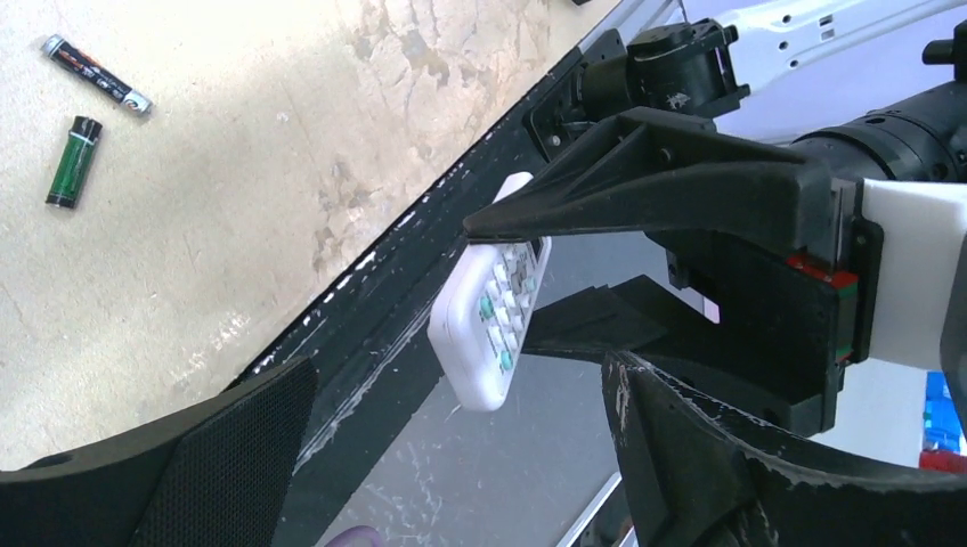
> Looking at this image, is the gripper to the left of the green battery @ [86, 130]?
No.
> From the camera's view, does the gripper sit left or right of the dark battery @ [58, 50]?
Right.
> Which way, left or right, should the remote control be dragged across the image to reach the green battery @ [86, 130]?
Left.
